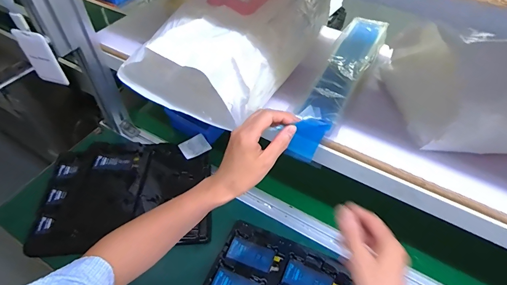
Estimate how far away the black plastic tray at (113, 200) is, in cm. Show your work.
Opposite edges: (34, 256), (207, 152)
Real span ≈ 41.9 cm
Apparent span = √((207 − 34)² + (256 − 152)²) = 202 px
Focal length ≈ 320 px
Distance = focal length × real span ÷ apparent span = 320 × 41.9 ÷ 202 = 66.4 cm
